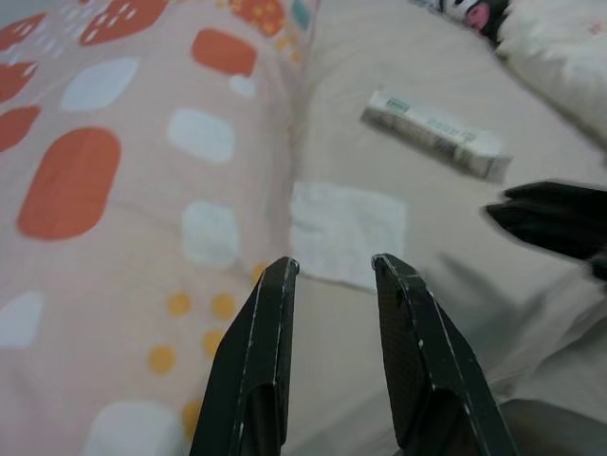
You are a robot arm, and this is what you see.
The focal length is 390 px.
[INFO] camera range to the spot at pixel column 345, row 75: 50.6cm
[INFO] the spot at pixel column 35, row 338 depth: 17.0cm
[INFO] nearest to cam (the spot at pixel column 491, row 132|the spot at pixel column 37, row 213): the spot at pixel column 37, row 213
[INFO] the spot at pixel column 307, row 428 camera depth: 25.4cm
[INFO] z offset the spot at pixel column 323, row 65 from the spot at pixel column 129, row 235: 31.9cm
